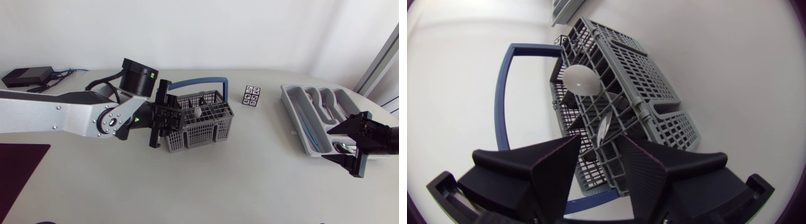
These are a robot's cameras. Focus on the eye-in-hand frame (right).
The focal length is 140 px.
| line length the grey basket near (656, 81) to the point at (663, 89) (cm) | 1.3 |
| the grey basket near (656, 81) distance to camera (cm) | 16.8 |
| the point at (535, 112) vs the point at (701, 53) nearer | point at (701, 53) |
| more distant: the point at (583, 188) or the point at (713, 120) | point at (583, 188) |
